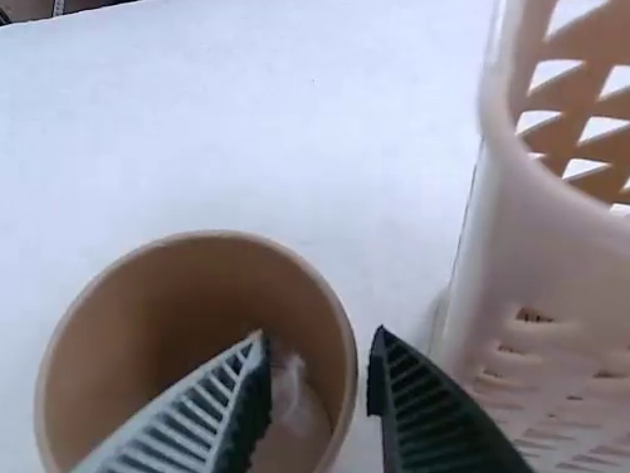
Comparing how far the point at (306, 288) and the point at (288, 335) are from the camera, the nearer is the point at (306, 288).
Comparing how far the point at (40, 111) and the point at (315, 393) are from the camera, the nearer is the point at (315, 393).
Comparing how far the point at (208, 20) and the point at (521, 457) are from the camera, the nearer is the point at (521, 457).
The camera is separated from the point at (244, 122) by 10.8 in.
